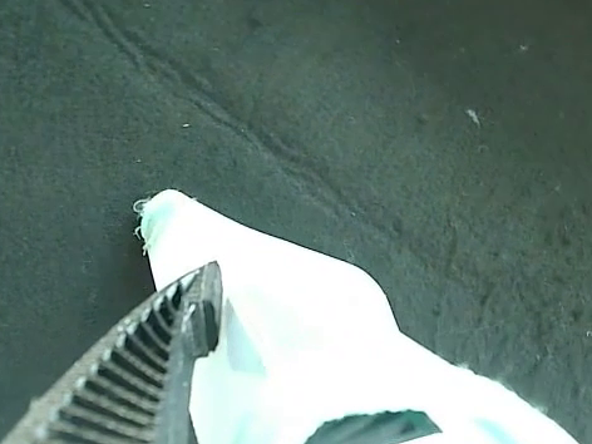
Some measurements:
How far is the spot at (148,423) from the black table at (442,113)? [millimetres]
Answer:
200 mm
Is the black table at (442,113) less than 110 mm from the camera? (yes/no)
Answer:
No
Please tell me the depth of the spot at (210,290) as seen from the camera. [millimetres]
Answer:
138 mm
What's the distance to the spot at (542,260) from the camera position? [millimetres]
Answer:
233 mm
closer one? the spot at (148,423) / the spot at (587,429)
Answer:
The spot at (148,423)
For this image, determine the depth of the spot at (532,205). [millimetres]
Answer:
237 mm
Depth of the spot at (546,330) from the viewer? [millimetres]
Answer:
229 mm
